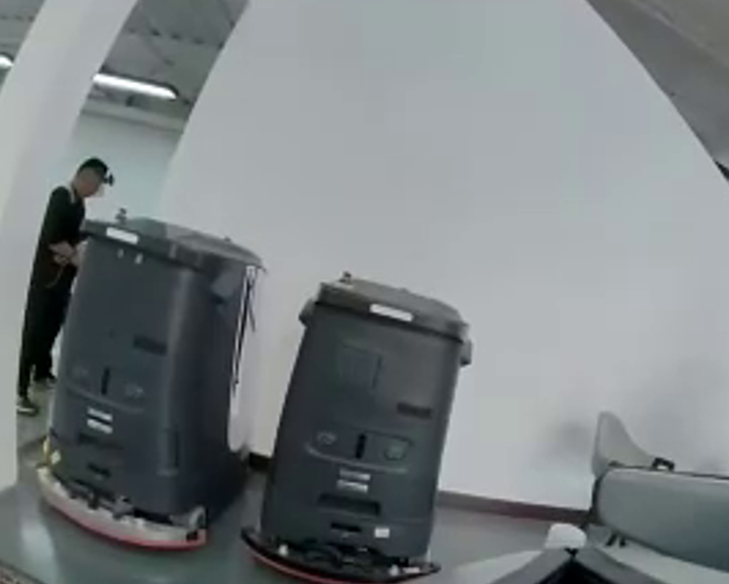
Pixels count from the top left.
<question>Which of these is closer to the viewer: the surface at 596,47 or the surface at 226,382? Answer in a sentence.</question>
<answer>The surface at 226,382 is closer.</answer>
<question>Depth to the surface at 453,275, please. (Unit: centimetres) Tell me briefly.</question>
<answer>Looks like 197 cm.</answer>
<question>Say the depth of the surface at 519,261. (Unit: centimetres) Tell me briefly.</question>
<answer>About 194 cm from the camera.</answer>
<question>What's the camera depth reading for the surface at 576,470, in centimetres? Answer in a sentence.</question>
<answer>It's 186 cm away.</answer>
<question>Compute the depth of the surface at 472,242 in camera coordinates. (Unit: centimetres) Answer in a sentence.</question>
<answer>It's about 197 cm away.</answer>
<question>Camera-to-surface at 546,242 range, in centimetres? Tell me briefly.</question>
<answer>Depth: 193 cm.</answer>
